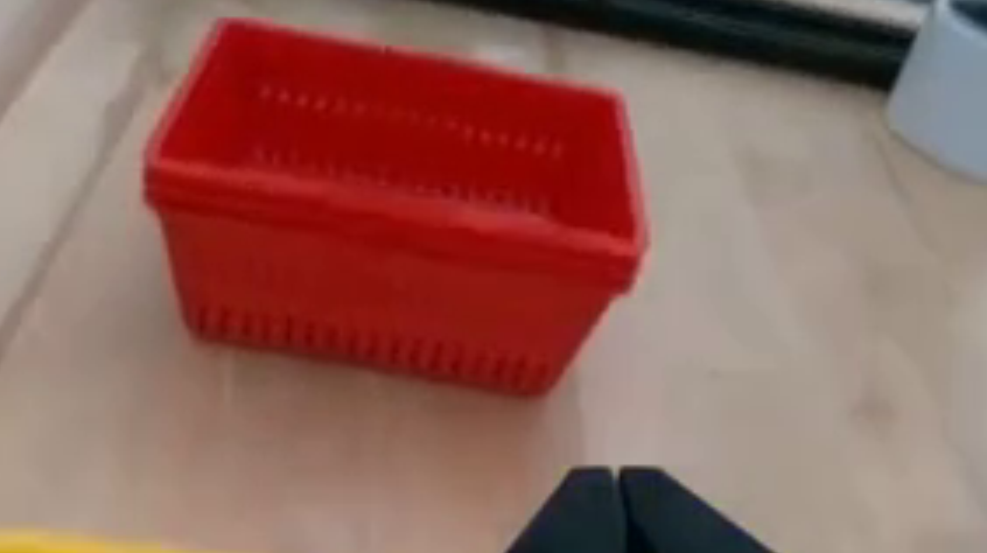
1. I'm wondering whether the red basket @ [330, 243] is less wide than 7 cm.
No.
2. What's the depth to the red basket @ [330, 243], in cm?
~34.0 cm.
